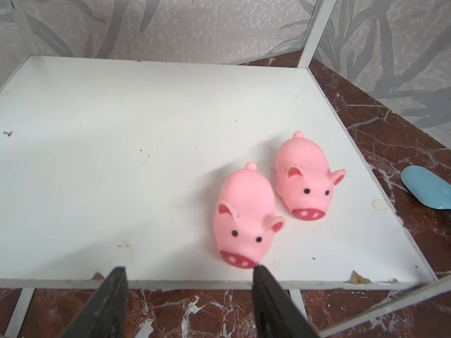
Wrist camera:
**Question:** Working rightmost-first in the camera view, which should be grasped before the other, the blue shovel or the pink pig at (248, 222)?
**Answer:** the blue shovel

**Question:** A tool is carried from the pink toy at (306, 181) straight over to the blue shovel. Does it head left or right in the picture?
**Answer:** right

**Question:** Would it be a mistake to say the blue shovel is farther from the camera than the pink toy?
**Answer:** no

